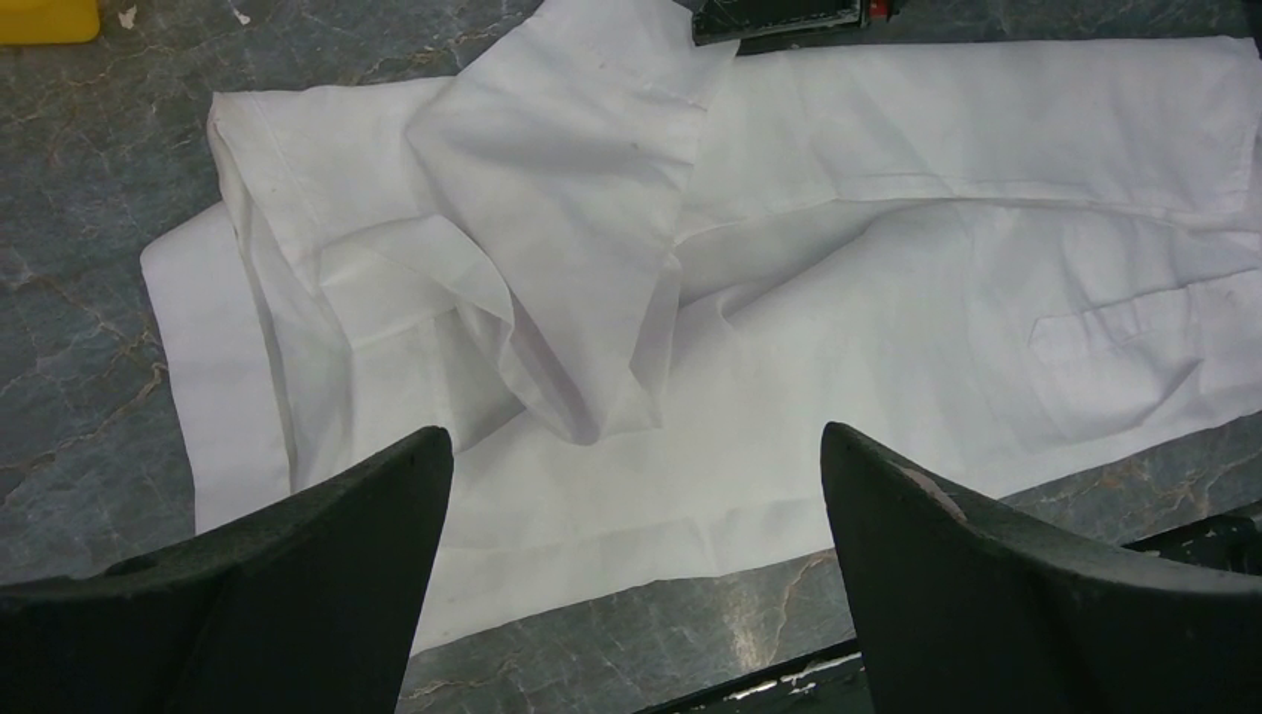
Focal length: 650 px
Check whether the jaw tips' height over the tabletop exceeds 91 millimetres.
Yes.
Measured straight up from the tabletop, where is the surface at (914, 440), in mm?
19
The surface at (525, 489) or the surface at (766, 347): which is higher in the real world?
surface at (766, 347)
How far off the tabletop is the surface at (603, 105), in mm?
17
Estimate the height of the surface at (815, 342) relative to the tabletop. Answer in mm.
37
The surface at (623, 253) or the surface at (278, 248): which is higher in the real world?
surface at (623, 253)
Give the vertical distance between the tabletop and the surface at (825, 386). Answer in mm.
32
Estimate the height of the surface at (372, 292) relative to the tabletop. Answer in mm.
0
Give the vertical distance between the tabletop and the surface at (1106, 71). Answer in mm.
17
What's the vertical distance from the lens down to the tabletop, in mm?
329
